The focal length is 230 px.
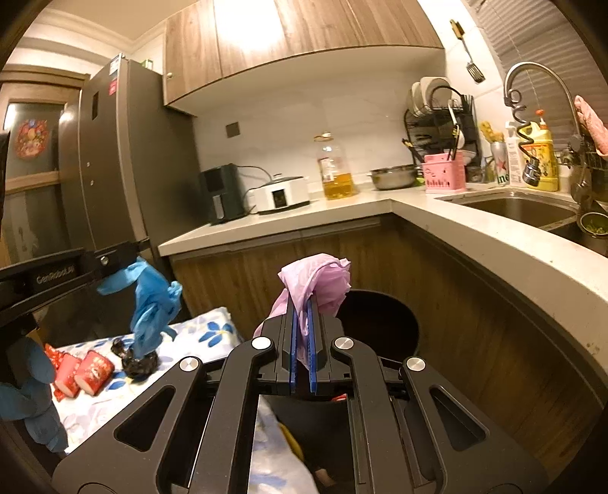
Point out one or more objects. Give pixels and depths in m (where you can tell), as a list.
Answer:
- black bin (380, 323): 0.342 m
- faucet (575, 143)
- crumpled pink bag (323, 277): 0.125 m
- sink (521, 209)
- rack (440, 113): 0.818 m
- blue glove (151, 304): 0.137 m

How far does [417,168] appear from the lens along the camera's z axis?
3.366 ft

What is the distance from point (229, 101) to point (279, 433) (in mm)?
1553

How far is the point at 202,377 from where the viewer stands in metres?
0.063

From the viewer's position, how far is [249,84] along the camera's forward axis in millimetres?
1038

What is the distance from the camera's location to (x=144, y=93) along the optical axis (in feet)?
2.571

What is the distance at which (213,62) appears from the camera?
0.853 meters

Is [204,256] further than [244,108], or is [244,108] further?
[244,108]

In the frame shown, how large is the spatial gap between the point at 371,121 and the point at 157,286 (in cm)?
138.8

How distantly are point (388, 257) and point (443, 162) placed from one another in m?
0.403

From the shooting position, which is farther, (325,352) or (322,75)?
(322,75)

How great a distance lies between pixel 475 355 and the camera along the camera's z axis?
0.298 meters

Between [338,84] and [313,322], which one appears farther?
[338,84]

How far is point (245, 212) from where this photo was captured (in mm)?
1257

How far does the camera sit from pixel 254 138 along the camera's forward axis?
1.286 meters

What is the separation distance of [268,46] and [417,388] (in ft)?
4.145

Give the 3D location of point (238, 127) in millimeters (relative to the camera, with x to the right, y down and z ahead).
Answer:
(-389, -711, 1275)

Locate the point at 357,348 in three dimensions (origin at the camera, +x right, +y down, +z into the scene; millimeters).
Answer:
(20, 38, 75)
